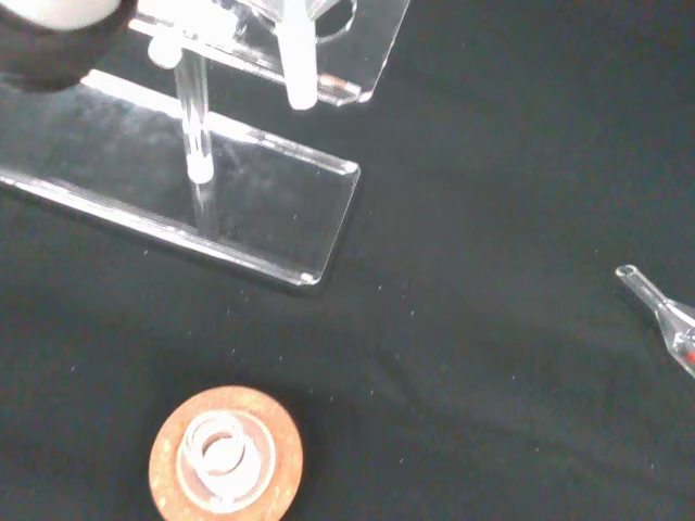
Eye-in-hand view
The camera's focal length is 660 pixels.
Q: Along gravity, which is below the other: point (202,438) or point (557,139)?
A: Point (557,139)
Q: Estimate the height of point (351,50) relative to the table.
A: Approx. 177 mm
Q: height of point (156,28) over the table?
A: Approx. 172 mm
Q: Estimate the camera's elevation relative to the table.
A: Approx. 393 mm
